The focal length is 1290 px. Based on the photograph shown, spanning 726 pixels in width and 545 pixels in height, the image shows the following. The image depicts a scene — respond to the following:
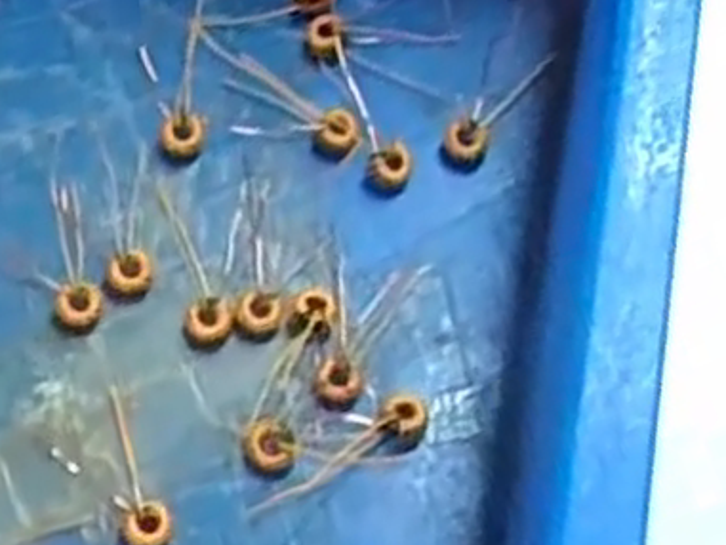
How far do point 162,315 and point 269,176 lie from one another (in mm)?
46

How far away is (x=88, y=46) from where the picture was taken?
13.61 inches

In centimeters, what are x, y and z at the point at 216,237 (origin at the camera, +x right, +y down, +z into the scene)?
(-3.7, -0.9, 32.2)

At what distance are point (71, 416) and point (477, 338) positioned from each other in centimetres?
9.9

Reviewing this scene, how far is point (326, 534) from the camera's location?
0.29 m

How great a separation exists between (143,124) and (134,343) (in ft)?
0.20

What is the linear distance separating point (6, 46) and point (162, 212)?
6.9 cm

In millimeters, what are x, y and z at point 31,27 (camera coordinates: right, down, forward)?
(-91, -68, 349)

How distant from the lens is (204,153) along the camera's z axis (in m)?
0.33

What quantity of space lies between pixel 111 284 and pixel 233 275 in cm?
3.0

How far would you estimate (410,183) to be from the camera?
12.88 inches

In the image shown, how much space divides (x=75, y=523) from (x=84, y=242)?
0.229 ft

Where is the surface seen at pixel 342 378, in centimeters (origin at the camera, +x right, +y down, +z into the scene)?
(-0.5, 2.5, 30.3)

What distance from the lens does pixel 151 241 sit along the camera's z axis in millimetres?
321

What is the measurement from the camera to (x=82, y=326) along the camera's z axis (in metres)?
0.31

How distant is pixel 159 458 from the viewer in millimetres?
301

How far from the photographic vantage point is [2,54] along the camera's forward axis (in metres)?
0.34

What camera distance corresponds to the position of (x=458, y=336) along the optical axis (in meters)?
0.31
